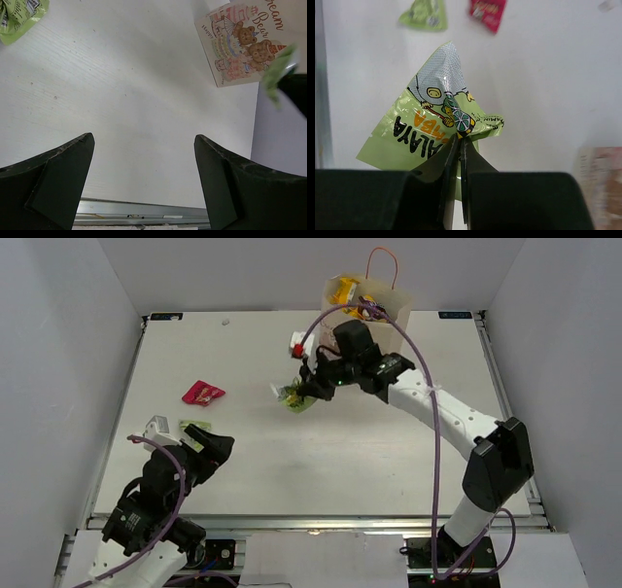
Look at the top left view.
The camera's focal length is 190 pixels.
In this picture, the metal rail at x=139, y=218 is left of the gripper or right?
Left
